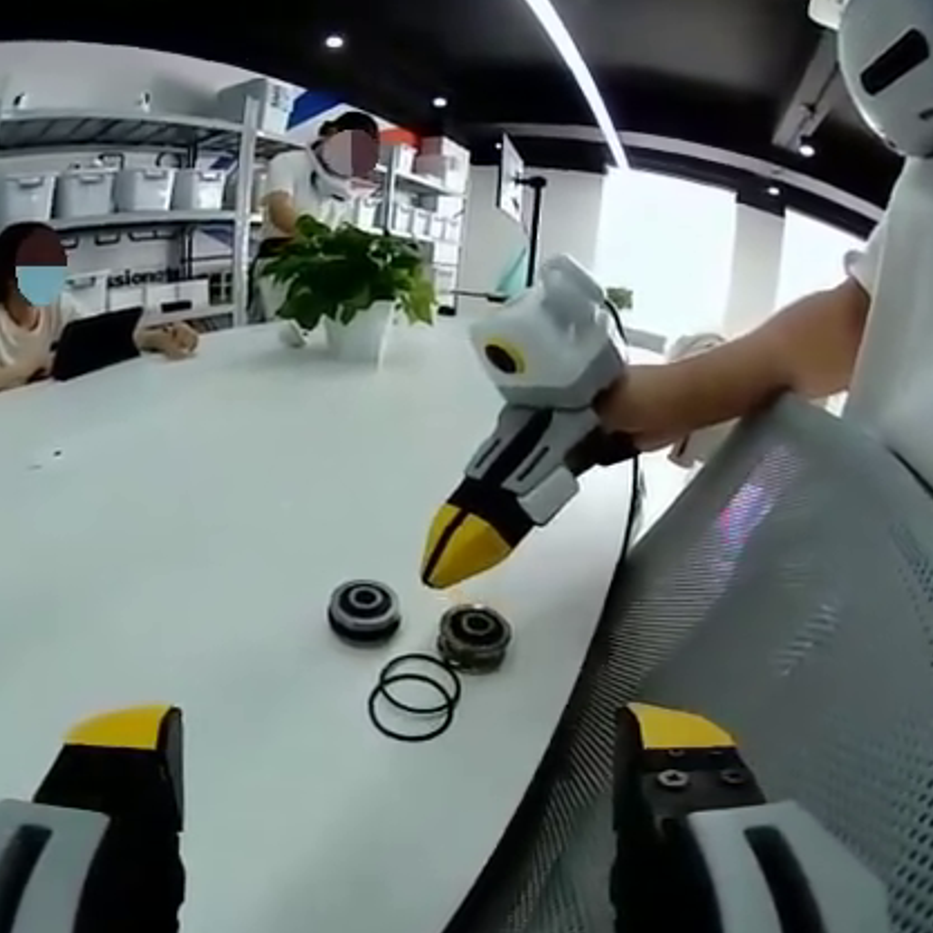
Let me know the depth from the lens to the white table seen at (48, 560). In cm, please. 29.3 cm.
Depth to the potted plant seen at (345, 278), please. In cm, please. Around 84.6 cm.
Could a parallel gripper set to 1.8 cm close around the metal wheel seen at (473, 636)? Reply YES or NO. NO.
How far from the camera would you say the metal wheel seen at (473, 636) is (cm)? It's 25.9 cm away.
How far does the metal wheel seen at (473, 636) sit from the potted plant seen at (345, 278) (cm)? Approximately 79.0 cm.
